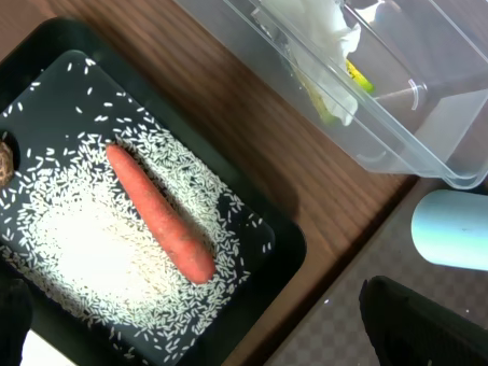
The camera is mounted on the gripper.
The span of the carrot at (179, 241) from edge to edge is 22mm.
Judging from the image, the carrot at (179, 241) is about 136mm long.
